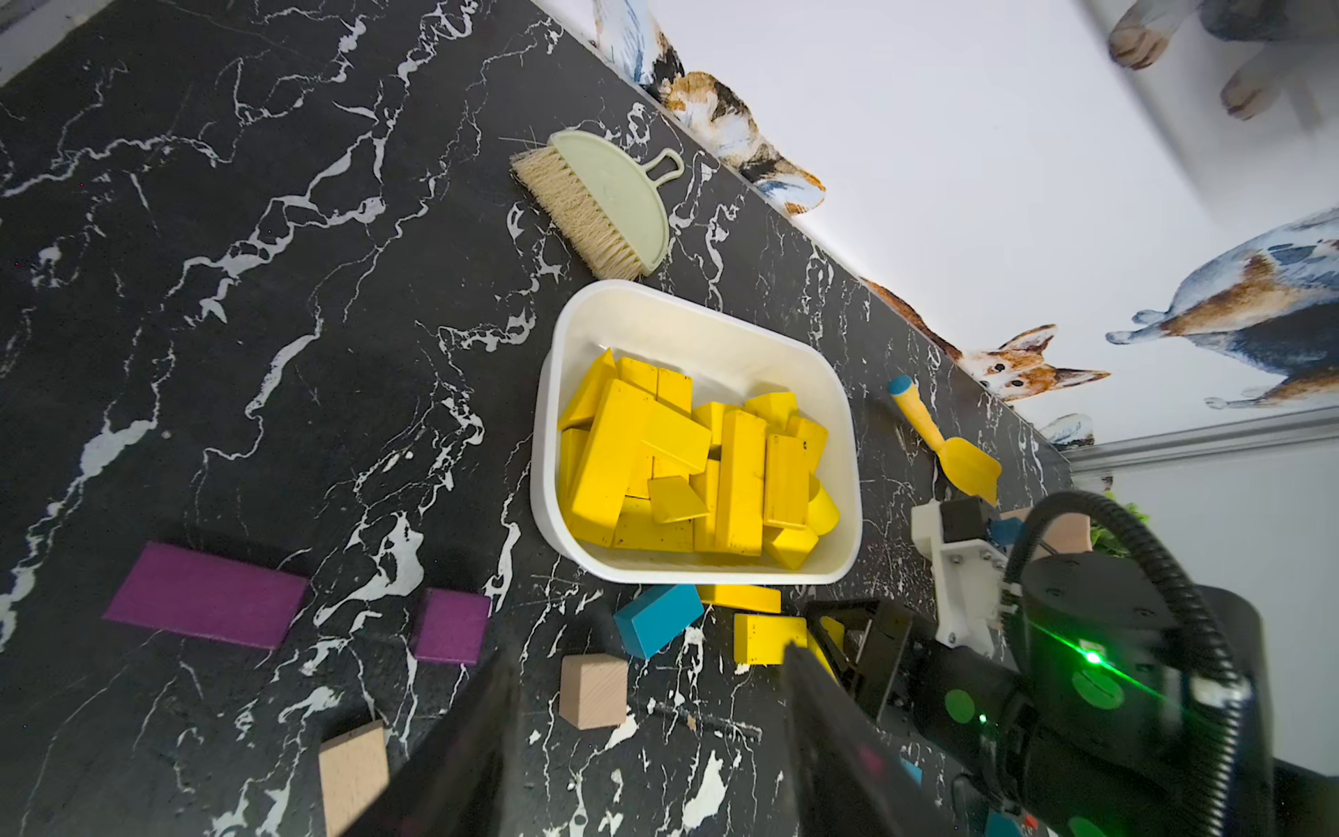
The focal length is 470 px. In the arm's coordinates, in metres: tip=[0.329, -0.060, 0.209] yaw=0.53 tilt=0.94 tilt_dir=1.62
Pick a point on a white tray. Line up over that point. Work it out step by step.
White tray: at (694, 319)
Spot straight below the gripper: (469, 620)
Gap right in the picture ≈ 0.116 m
Gap up in the picture ≈ 0.173 m
Picture right, in the arm's axes = (cos(yaw), sin(yaw)) = (cos(0.53), sin(0.53)) = (0.863, 0.506)
Picture up, in the arm's axes = (-sin(yaw), cos(yaw)) = (-0.506, 0.863)
Move = gap right × picture right + gap up × picture up = 0.116 × (0.863, 0.506) + 0.173 × (-0.506, 0.863) = (0.013, 0.208) m
Goal = tip + move = (0.329, -0.060) + (0.013, 0.208) = (0.342, 0.148) m
Length of the move = √(0.013² + 0.208²) = 0.208 m
Lined up before the move (within 0.02 m)? 0.208 ≥ 0.02, so no
